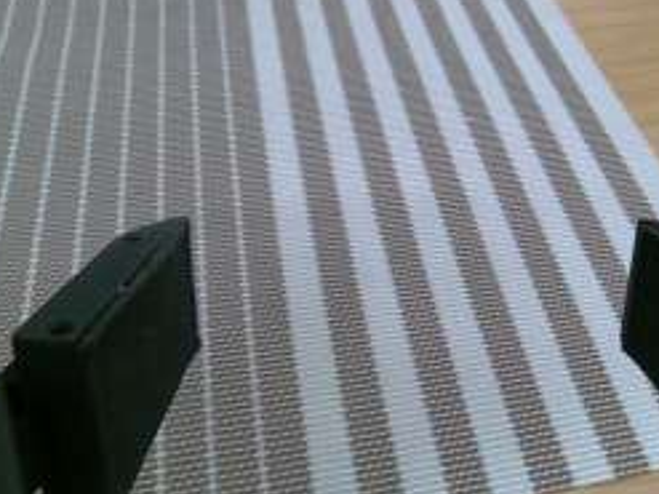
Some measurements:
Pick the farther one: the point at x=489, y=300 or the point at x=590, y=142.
The point at x=590, y=142
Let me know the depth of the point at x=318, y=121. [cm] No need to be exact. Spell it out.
Twenty-two centimetres
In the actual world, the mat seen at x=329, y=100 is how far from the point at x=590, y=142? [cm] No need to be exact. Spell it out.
Eleven centimetres
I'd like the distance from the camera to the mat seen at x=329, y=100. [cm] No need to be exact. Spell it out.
Twenty-three centimetres
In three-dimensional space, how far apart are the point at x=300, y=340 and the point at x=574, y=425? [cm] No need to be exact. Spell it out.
Eight centimetres
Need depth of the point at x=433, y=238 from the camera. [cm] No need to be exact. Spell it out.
Nineteen centimetres
